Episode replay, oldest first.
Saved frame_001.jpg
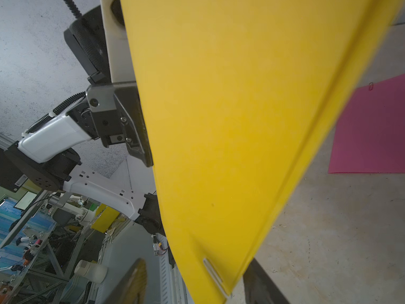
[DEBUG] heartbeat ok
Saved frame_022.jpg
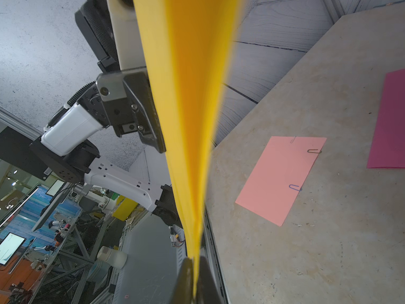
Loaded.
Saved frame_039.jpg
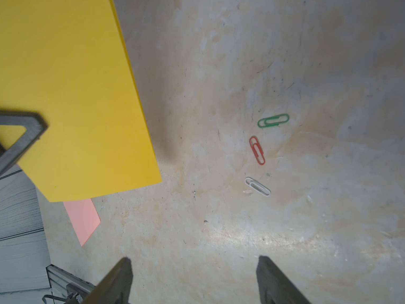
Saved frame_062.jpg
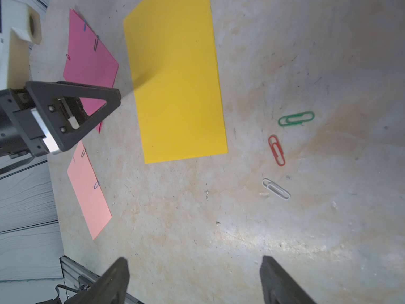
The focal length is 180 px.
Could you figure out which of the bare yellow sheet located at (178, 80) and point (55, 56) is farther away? Point (55, 56).
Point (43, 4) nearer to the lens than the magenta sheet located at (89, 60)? No.
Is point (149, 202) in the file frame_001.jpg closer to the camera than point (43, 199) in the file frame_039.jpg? Yes.
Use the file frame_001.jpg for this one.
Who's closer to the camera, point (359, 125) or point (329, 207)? Point (329, 207).
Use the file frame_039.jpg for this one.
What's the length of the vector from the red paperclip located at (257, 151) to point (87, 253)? Roughly 18.8 in.
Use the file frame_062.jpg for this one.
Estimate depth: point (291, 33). Roughly 6.1 in.
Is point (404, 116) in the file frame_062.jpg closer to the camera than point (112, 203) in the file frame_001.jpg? Yes.
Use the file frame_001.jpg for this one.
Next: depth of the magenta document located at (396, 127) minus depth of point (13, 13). Roughly -6.3 in.
